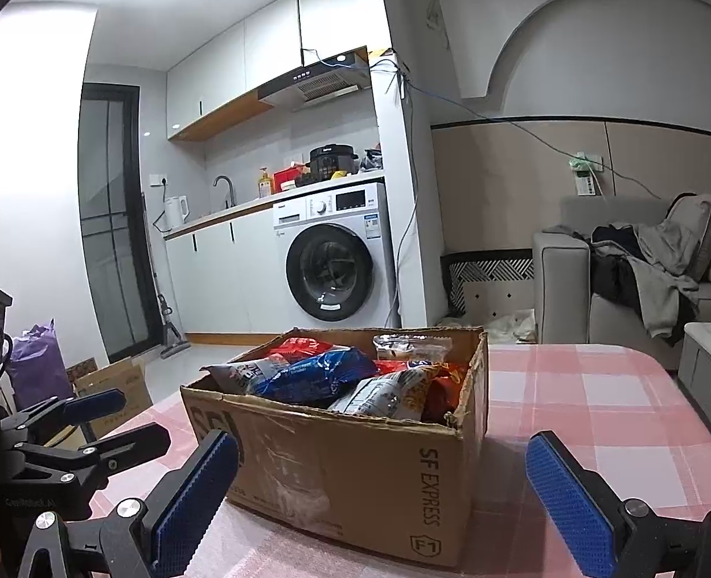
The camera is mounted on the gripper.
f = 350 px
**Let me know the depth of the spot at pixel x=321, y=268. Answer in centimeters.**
223.8 centimeters

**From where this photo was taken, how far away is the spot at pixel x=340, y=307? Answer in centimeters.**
211.5 centimeters

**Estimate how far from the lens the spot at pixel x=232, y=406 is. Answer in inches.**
9.2 inches

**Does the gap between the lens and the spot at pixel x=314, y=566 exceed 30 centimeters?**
nope

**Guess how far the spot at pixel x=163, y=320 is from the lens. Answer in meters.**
2.997 meters

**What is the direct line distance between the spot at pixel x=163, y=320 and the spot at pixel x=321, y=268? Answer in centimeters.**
183.9 centimeters

